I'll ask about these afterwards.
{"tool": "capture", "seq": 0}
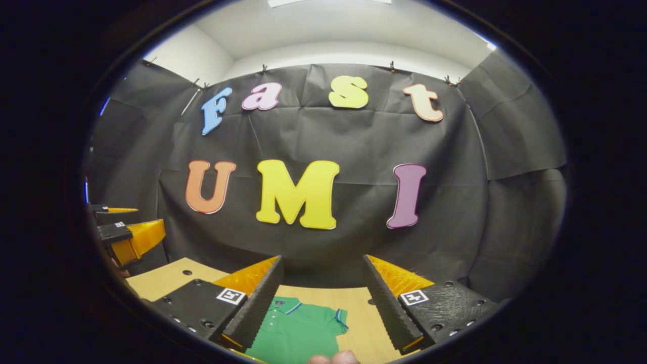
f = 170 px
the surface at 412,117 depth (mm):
629
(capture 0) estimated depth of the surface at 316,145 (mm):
657
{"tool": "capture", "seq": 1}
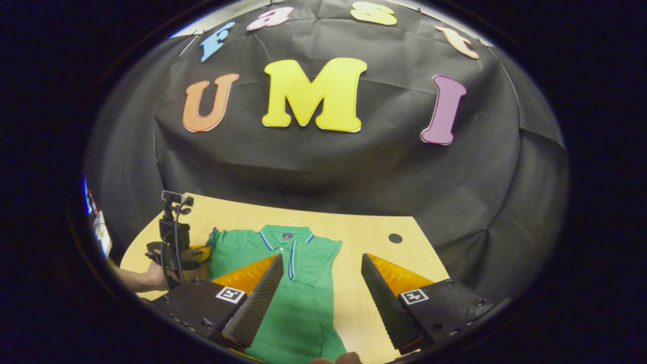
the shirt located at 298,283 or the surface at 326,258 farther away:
surface at 326,258
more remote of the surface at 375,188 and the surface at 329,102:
surface at 375,188
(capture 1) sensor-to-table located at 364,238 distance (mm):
520
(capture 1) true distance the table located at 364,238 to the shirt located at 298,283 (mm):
286
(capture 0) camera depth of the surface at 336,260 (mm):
625
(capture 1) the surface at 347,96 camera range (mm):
429
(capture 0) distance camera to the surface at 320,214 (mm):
631
